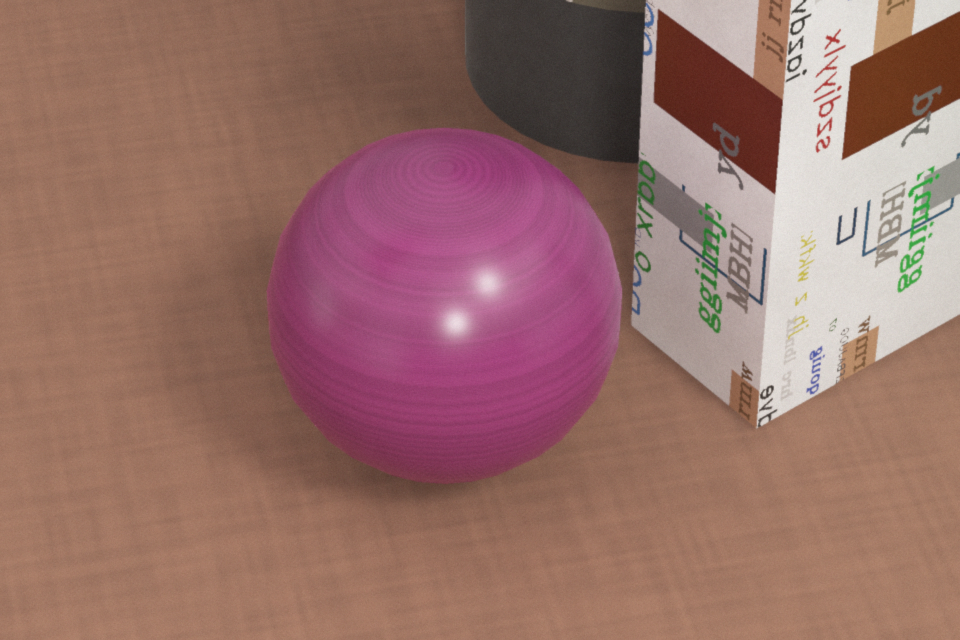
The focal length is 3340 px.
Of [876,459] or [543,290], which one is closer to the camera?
[543,290]

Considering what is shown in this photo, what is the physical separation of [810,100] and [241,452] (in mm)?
132

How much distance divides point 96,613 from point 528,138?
0.16 meters

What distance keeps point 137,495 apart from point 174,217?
3.24 inches

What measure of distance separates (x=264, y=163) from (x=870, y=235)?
142 millimetres

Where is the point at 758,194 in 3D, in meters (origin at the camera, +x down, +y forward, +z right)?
(-0.023, 0.616, 0.051)

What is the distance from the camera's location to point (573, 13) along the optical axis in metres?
0.69

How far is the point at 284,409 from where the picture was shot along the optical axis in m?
0.66

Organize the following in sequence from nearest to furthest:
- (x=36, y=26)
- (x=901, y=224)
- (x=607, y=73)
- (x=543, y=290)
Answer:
(x=543, y=290) → (x=901, y=224) → (x=607, y=73) → (x=36, y=26)

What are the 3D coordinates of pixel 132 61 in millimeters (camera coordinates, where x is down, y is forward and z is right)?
(-57, 739, -77)

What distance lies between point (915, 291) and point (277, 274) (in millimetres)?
131

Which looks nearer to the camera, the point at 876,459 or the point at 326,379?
the point at 326,379

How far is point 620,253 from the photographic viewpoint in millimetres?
691

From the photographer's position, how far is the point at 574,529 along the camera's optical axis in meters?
0.63

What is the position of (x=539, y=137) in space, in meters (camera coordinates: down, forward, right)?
(-0.039, 0.717, 0.013)

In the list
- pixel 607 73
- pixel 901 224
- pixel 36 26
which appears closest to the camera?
pixel 901 224

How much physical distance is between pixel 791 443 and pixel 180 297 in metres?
0.13

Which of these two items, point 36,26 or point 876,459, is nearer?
point 876,459

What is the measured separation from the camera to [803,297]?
637 mm

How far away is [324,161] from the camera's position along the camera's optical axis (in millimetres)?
713

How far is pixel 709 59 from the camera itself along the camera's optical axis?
2.004 feet

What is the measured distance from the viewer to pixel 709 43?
0.61 meters

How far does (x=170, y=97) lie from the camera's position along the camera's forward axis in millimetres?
730
